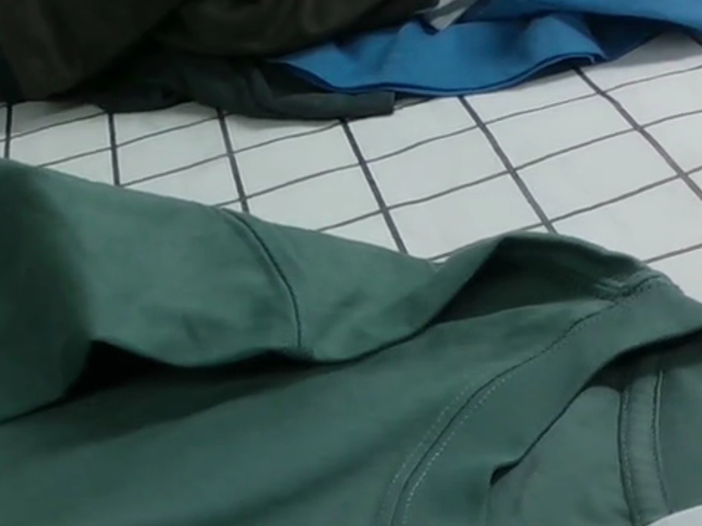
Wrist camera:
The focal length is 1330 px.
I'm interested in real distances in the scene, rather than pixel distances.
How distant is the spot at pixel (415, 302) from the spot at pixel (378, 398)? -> 4.0 centimetres
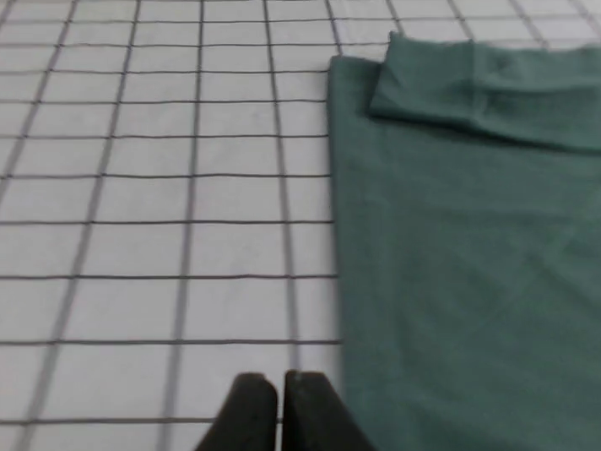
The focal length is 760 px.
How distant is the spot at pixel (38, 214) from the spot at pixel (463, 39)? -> 34.2 centimetres
